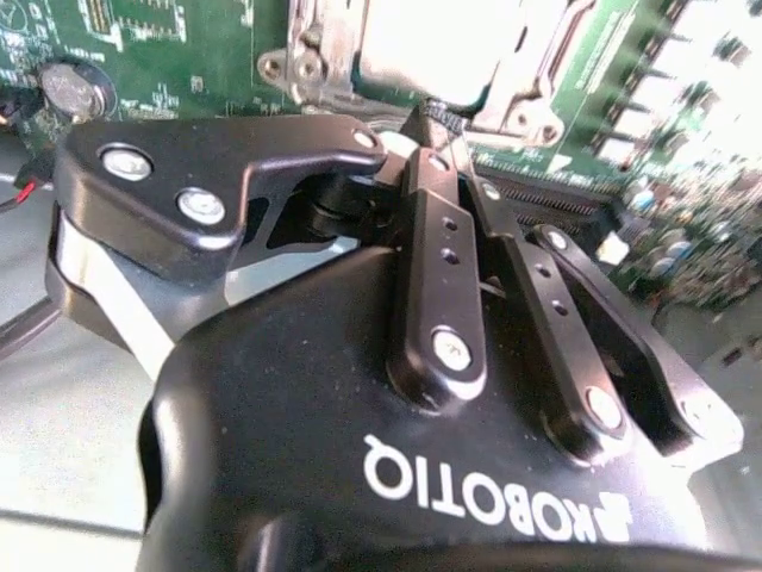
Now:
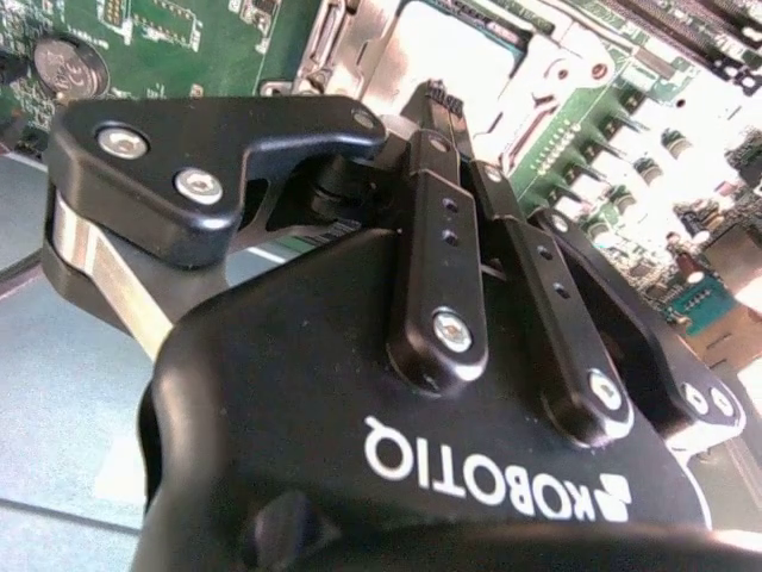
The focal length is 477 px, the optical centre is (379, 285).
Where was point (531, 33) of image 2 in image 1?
out of view
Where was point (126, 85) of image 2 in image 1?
[132, 93]
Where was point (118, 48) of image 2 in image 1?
[113, 57]
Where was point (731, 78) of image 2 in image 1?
out of view
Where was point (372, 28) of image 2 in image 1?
out of view
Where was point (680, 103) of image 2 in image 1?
out of view
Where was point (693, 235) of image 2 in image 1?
out of view
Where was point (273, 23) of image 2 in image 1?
out of view
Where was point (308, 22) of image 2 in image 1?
out of view
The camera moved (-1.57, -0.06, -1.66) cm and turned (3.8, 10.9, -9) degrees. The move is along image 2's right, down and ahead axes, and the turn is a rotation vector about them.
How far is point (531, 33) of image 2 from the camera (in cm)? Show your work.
Match in image 1: out of view, so can't triangulate
Depth ≈ 14.2 cm
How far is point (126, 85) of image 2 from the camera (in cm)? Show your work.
Match in image 1: (132, 93)
Lens distortion: small
Without the rotation = (132, 93) rotated by (-3.8, -10.9, 9) degrees = (49, 62)
Parallax in x = 49 − 126 = -77 px
Pixels from centre = 49 − 379 = -330 px
Depth = (focal length × move right − pixels from centre × move ahead) / parallax = (477 × (-1.57) − (-330) × (-1.66)) / (-77) = (-748.89 − 547.8) / (-77) = -1296.69 / (-77) = 16.8 cm
